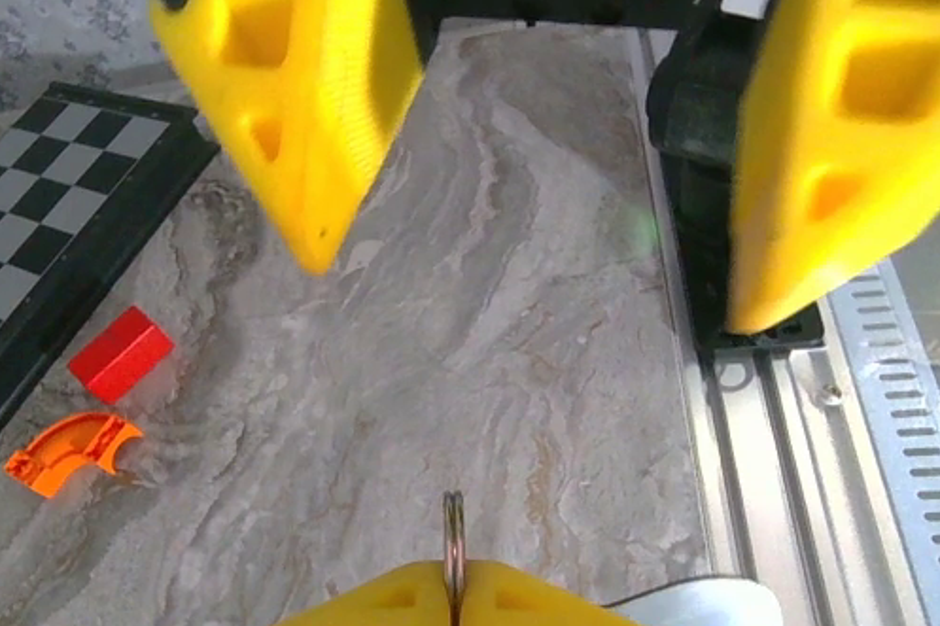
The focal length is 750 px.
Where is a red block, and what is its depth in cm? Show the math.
Location: (133, 347)
Edges: (87, 388), (153, 322)
Span in pixels = √((153 - 87)² + (388 - 322)²) = 93 px
True span ≈ 5.9 cm
Distance = focal length · true span / span in pixels = 750 · 5.9 / 93 = 47.6 cm
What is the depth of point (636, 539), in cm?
38.2
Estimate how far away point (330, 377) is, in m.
0.478
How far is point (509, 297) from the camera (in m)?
0.481
